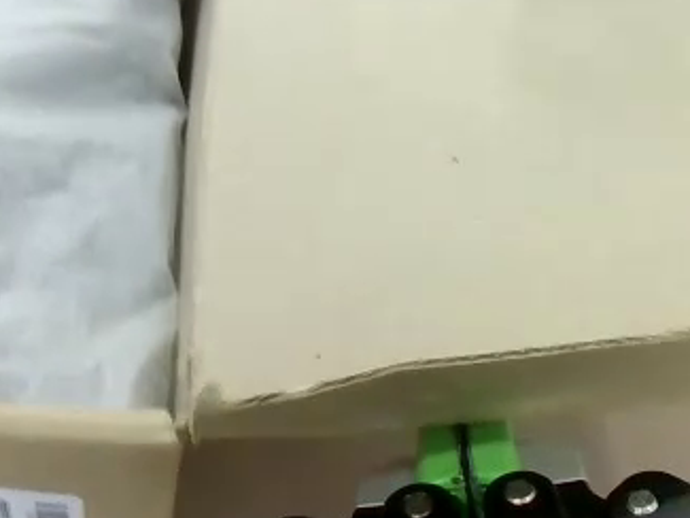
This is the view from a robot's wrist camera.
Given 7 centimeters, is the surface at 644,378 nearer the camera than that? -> No.
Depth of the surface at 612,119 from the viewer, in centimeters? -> It's roughly 21.5 centimeters from the lens.
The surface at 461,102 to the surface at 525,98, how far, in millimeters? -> About 20 millimeters, straight-line.
